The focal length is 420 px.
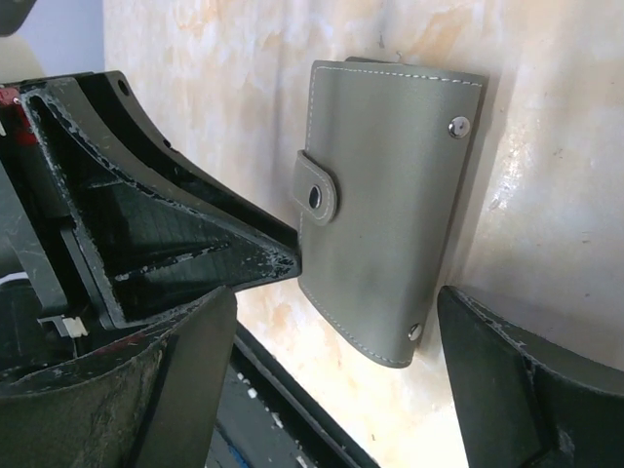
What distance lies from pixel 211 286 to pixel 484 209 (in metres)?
0.122

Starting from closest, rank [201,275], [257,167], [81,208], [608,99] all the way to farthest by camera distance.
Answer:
[608,99] < [81,208] < [201,275] < [257,167]

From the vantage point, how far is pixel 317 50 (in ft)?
0.651

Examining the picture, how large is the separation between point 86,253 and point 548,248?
6.50 inches

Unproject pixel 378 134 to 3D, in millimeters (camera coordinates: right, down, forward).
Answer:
(23, -34, 141)

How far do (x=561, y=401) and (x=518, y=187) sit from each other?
0.248ft

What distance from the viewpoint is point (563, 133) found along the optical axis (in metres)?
0.111

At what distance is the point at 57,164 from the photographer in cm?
15.7

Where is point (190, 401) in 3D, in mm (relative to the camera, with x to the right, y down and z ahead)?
(-30, 41, 107)

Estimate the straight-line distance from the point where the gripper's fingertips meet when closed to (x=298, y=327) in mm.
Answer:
91

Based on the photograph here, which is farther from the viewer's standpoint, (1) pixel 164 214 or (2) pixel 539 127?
(1) pixel 164 214

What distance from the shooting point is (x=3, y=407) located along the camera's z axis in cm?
5.1

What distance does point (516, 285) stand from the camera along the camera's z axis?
126 millimetres

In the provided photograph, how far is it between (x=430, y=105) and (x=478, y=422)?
9.0 centimetres

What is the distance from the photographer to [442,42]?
0.141 metres

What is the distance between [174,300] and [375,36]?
0.464 ft

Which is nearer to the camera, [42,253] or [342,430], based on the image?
[42,253]

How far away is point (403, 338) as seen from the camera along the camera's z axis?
153 millimetres

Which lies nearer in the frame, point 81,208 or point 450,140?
point 450,140

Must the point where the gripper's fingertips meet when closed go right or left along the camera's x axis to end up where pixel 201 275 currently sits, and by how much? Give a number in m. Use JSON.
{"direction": "left", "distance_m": 0.058}

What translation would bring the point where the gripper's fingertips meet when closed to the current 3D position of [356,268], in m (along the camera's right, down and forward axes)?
(0.008, -0.008, 0.014)

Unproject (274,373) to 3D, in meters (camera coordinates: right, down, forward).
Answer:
(-0.023, 0.087, 0.265)

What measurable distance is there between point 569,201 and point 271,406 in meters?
0.219

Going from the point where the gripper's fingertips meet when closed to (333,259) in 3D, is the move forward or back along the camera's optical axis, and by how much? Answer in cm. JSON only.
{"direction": "forward", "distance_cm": 2.5}

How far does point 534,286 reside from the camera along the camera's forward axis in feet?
0.396

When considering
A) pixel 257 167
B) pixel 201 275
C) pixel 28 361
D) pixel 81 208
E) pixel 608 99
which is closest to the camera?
pixel 608 99

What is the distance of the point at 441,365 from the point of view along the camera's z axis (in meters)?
0.153
